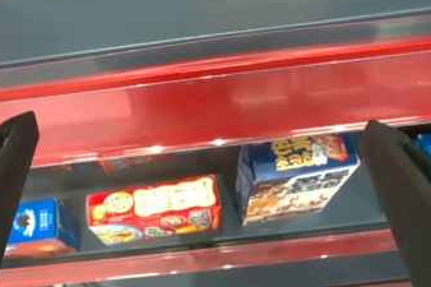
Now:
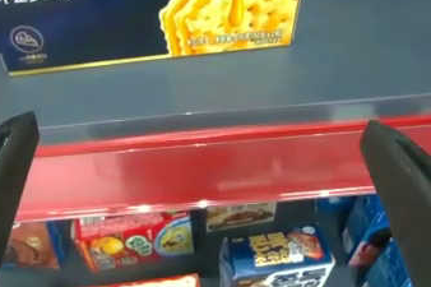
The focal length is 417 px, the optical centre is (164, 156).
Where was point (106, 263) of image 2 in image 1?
[119, 163]
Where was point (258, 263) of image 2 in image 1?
[279, 167]
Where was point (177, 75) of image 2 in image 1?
out of view
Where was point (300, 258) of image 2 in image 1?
[323, 160]
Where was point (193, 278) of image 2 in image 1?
[209, 179]
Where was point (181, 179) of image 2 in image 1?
[214, 114]
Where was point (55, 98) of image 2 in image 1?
[52, 17]
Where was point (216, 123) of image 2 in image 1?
[258, 44]
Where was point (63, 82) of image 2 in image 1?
out of view
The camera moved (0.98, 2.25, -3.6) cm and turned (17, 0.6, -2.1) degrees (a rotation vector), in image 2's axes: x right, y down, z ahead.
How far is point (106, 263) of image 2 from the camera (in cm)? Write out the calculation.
Same point in image 1: (119, 163)
Lens distortion: small
Without the rotation = (119, 163) rotated by (-17, -0.6, 2.1) degrees = (110, 289)
Disparity in y = 289 - 263 = 26 px
Pixels from centre = 289 - 156 = 133 px
Depth = (focal length · move down - pixels from centre · move ahead) / disparity = (417 · 2.25 - 133 · (-3.6)) / 26 = (938.25 - (-478.8)) / 26 = 1417.05 / 26 = 54.5 cm
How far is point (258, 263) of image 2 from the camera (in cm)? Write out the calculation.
Same point in image 1: (279, 167)
Lens distortion: small
Without the rotation = (279, 167) rotated by (-17, -0.6, 2.1) degrees = (278, 300)
Disparity in y = 300 - 263 = 37 px
Pixels from centre = 300 - 156 = 144 px
Depth = (focal length · move down - pixels from centre · move ahead) / disparity = (417 · 2.25 - 144 · (-3.6)) / 37 = (938.25 - (-518.4)) / 37 = 1456.65 / 37 = 39.4 cm
